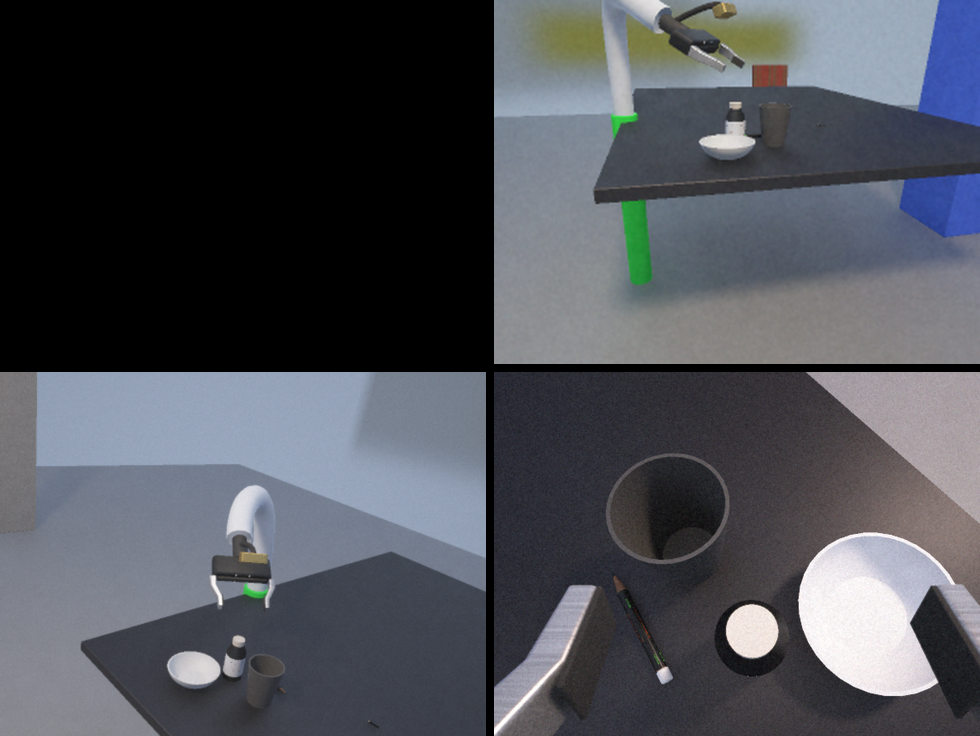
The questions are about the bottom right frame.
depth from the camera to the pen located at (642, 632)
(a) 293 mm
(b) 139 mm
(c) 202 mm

(a)

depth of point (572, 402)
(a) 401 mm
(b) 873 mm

(a)

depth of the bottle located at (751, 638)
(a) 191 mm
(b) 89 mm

(a)

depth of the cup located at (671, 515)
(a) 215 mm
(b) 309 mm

(b)

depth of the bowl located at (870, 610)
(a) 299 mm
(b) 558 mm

(a)

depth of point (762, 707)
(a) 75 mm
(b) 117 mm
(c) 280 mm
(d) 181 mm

(c)

